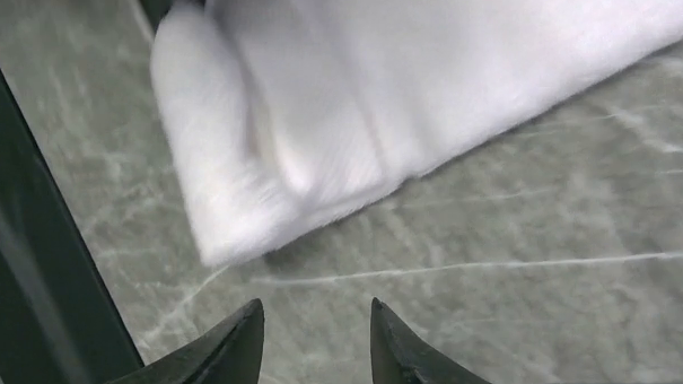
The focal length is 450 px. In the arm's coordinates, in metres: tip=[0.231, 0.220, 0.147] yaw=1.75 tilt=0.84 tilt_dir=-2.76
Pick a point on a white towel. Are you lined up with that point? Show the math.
White towel: at (305, 99)
Where the gripper would land if lowered vertically: (372, 273)
Offset right in the picture ≈ -0.035 m
Offset up in the picture ≈ 0.102 m
Picture right, in the arm's axes = (cos(yaw), sin(yaw)) = (cos(1.75), sin(1.75)) = (-0.178, 0.984)
Picture up, in the arm's axes = (-sin(yaw), cos(yaw)) = (-0.984, -0.178)
Move = offset right * picture right + offset up * picture up = -0.035 * (-0.178, 0.984) + 0.102 * (-0.984, -0.178) = (-0.094, -0.053) m
Target = tip + move = (0.231, 0.220) + (-0.094, -0.053) = (0.137, 0.167) m
Length of the move = sqrt((-0.094)^2 + (-0.053)^2) = 0.108 m
Lined up (within 0.02 m)? 0.108 >= 0.02, so no
